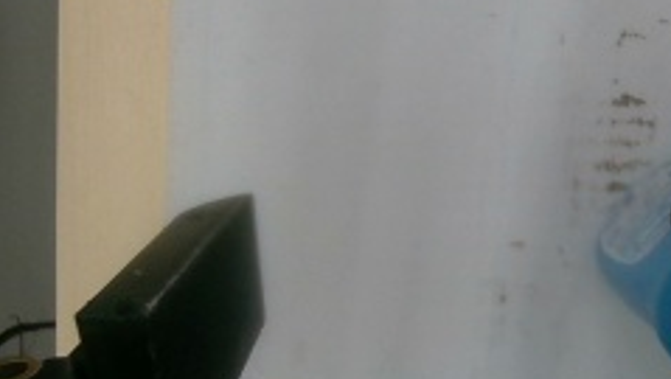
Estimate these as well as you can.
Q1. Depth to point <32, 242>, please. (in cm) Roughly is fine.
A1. 125 cm or so.

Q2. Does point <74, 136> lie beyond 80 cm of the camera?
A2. No.

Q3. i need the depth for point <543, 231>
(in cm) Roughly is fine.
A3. Around 32 cm.

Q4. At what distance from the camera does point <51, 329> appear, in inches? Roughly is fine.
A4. It's 49 in away.

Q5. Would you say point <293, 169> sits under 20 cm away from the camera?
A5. No.

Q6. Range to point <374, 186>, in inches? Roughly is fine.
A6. Somewhere near 14 in.

